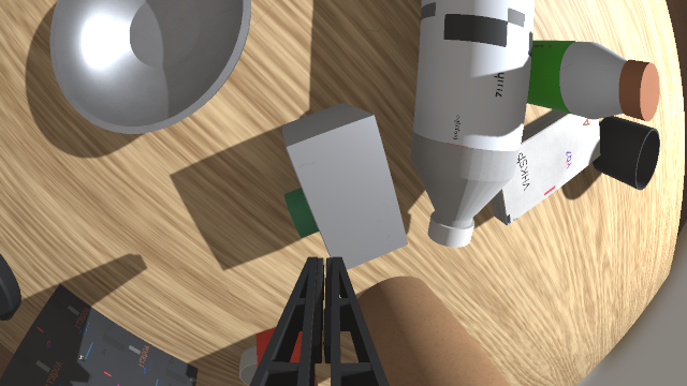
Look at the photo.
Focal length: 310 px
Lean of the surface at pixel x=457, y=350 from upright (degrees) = 3
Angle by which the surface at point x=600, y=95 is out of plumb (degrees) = 22
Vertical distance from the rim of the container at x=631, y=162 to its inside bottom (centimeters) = 5.5
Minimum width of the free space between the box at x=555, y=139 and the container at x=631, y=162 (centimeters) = 1.2
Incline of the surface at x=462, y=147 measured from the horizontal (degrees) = 39
